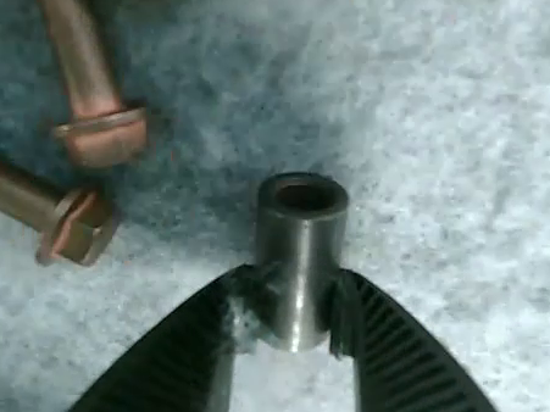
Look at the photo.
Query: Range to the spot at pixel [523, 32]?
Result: 4.2 inches
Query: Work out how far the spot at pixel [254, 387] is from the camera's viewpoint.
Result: 5.6 inches
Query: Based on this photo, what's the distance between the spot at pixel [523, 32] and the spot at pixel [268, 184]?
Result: 2.4 inches
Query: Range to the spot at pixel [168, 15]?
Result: 4.3 inches
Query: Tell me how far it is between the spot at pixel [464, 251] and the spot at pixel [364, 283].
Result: 1.1 inches
